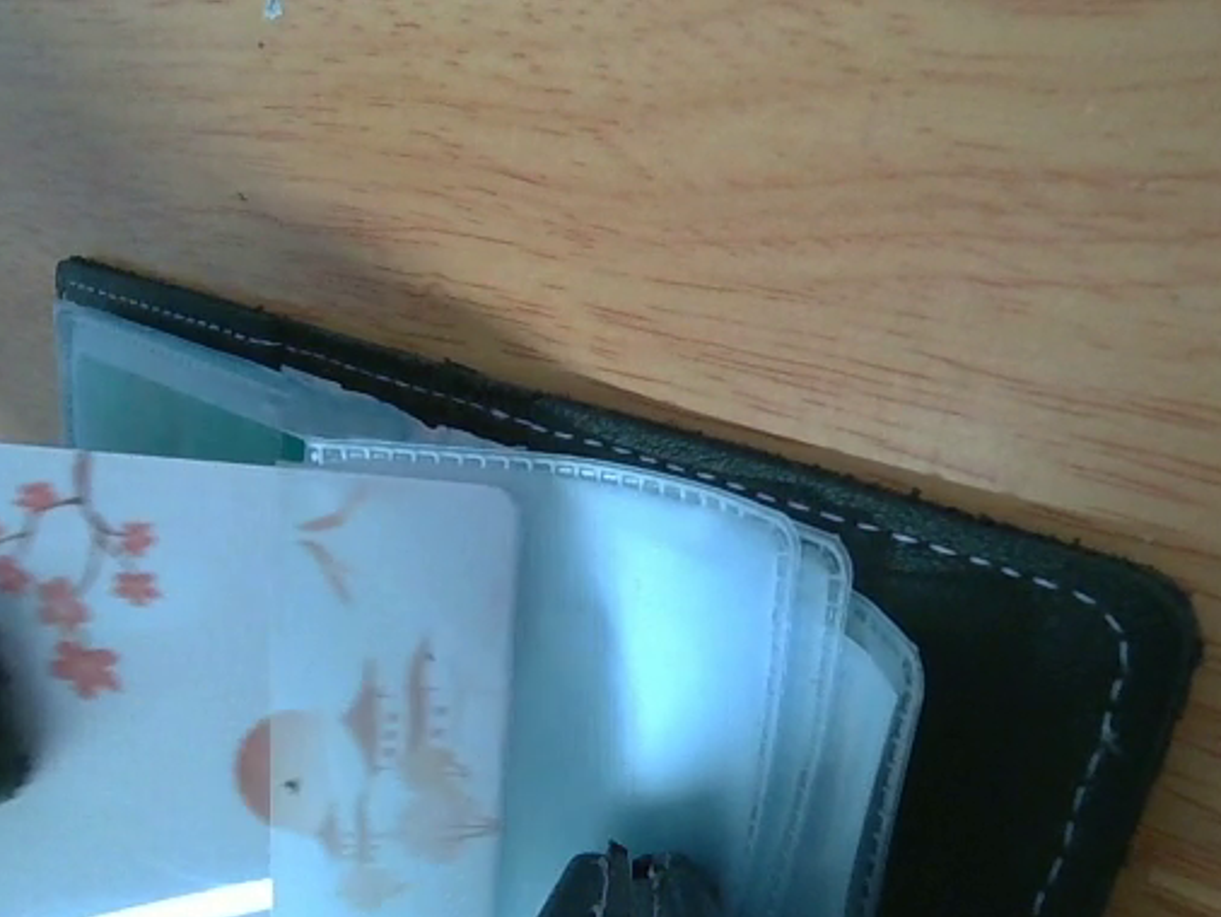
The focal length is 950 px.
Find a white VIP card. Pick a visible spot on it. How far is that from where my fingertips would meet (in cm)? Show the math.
Where the fingertips would meet: pixel (631, 903), depth: about 9.5 cm
White VIP card: pixel (174, 604), depth: about 8.7 cm
Ahead = object depth - fingertip depth = 8.7 - 9.5 = -0.8 cm
Right of the fingertips: about -4.2 cm
Down from the fingertips: about -3.0 cm
Total distance = sqrt(ahead^2 + right^2 + down^2) = sqrt((-0.8)^2 + (-4.2)^2 + (-3.0)^2) = 5.2 cm
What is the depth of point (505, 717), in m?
0.090
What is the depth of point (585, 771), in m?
0.087
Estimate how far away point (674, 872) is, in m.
0.085
